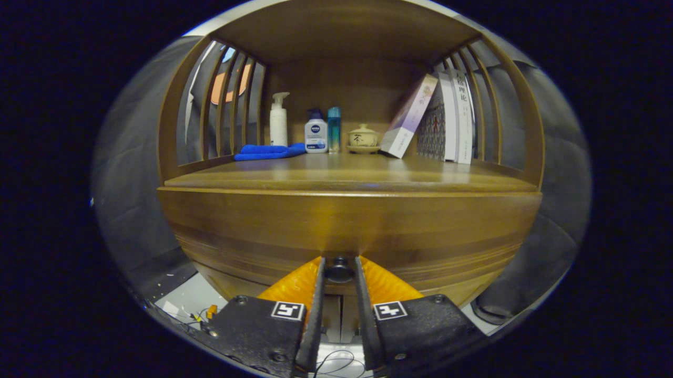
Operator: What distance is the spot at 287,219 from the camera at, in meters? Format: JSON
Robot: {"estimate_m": 0.132}
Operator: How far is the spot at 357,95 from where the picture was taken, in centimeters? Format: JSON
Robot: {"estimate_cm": 40.7}
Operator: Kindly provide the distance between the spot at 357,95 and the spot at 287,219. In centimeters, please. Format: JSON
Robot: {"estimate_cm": 44.7}
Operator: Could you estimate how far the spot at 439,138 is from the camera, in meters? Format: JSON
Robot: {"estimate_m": 0.310}
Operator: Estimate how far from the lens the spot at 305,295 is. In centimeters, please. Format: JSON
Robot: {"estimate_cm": 8.2}
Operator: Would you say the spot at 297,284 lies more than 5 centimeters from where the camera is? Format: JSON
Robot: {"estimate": true}
